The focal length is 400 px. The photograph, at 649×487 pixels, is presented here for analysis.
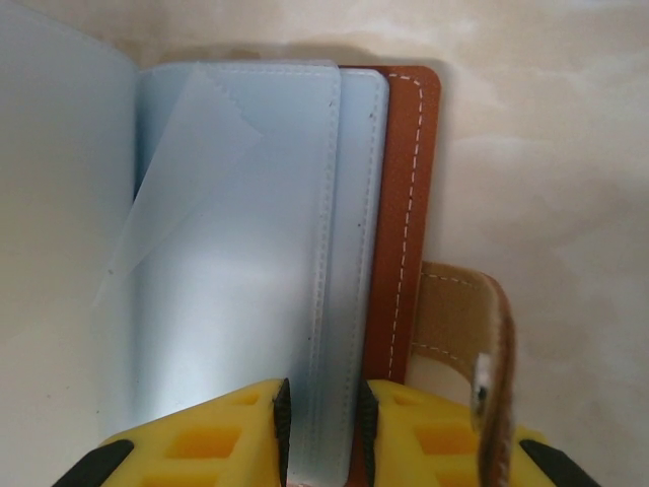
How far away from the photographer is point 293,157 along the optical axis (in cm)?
8.5

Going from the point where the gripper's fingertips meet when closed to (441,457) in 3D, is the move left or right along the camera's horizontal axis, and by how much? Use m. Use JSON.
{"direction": "right", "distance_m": 0.017}

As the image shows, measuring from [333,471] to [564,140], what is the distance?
0.088m

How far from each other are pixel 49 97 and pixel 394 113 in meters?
0.065

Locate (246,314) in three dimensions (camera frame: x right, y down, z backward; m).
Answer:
(-0.018, 0.015, -0.092)

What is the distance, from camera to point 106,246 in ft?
0.302

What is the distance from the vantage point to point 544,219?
0.082m

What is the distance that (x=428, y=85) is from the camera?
0.084 m

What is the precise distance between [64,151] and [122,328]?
0.045 meters

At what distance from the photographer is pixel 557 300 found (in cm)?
8.2

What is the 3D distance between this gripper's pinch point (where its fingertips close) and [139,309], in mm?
51

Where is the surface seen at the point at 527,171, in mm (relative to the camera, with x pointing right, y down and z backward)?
(42, -16, -82)

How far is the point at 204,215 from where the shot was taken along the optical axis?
92 mm

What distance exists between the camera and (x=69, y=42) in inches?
2.94

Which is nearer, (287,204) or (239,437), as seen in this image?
(239,437)

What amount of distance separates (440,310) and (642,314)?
0.128 ft

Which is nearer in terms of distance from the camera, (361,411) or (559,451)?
(559,451)

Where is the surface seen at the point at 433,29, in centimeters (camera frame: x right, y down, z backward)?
(2.3, -4.7, -8.5)

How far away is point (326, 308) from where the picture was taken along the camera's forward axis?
8.7 cm

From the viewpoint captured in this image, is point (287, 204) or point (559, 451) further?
point (287, 204)

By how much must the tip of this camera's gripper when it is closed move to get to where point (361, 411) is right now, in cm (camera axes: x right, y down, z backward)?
(0.8, 0.2, 0.4)

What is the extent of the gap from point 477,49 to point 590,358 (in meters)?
0.068

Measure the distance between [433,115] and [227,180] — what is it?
47 mm

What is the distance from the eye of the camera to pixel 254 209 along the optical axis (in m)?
0.089
